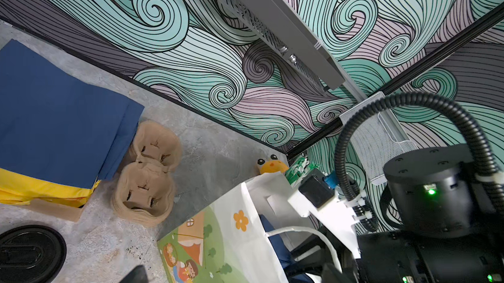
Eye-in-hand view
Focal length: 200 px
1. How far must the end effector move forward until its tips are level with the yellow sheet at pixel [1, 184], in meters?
0.181m.
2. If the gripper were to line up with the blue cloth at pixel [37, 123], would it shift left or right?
Left.
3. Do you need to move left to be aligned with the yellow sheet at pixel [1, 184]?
Yes.
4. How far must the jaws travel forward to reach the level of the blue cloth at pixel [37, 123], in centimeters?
26.6cm.
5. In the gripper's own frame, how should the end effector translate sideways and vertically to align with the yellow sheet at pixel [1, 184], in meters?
0.323m left; 0.072m down.
